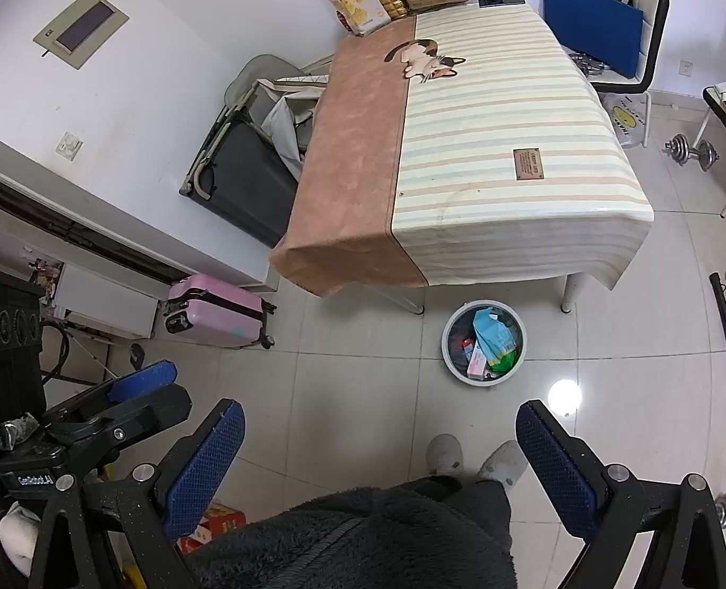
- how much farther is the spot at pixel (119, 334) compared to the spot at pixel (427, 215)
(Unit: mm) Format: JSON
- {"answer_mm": 1584}
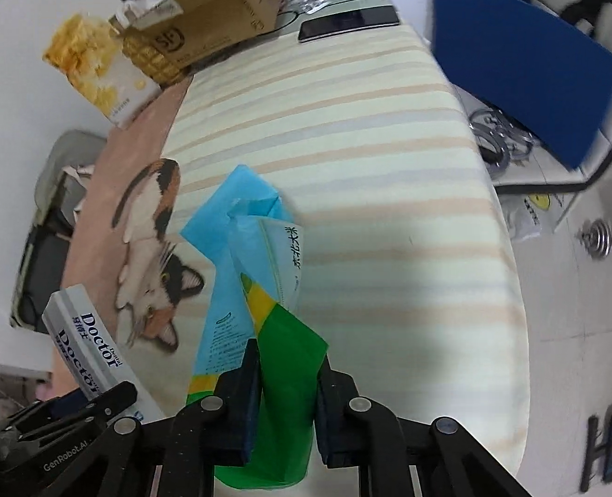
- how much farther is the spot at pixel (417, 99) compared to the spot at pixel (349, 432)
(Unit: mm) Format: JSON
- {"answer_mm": 185}
